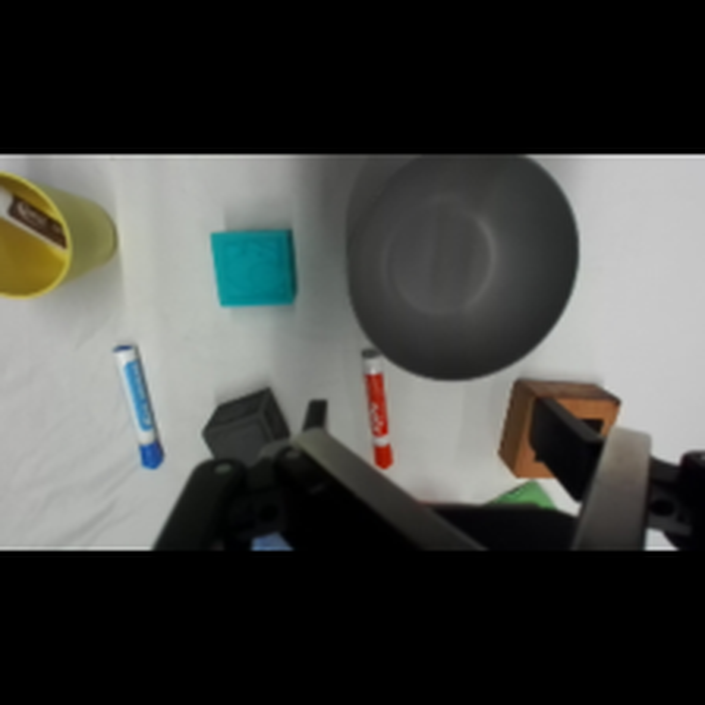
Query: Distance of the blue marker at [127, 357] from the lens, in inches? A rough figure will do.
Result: about 13 in
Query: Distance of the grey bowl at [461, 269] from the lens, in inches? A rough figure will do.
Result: about 14 in
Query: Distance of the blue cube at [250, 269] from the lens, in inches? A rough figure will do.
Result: about 11 in
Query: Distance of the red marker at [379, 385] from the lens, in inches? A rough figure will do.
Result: about 14 in
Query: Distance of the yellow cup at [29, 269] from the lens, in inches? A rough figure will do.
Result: about 11 in
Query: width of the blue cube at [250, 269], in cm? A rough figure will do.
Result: about 6 cm
